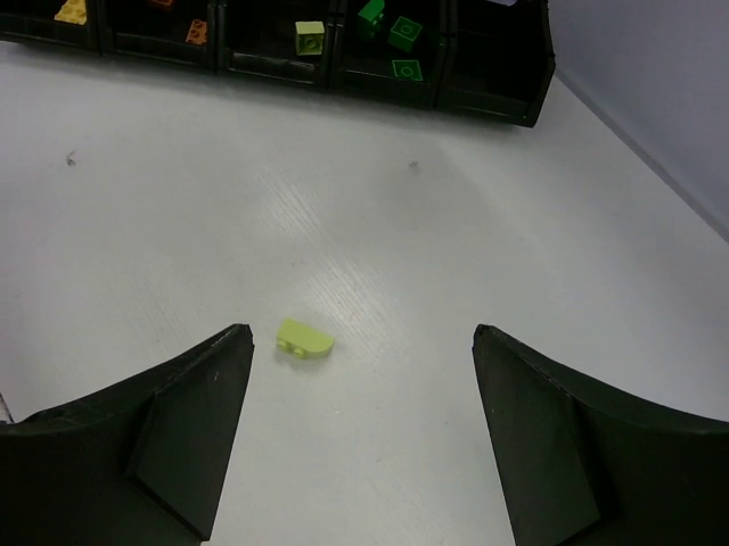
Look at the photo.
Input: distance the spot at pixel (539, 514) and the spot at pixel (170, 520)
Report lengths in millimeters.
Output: Roughly 76 millimeters.
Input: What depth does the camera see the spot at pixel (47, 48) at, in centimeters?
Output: I'd estimate 49.6 centimeters.
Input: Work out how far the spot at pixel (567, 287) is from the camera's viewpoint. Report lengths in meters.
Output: Close to 0.467 meters.
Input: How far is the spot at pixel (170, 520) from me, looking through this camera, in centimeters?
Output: 9.0 centimeters or so.
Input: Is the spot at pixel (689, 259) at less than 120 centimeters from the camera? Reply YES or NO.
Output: YES
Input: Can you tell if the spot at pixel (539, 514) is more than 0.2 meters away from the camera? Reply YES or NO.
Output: NO
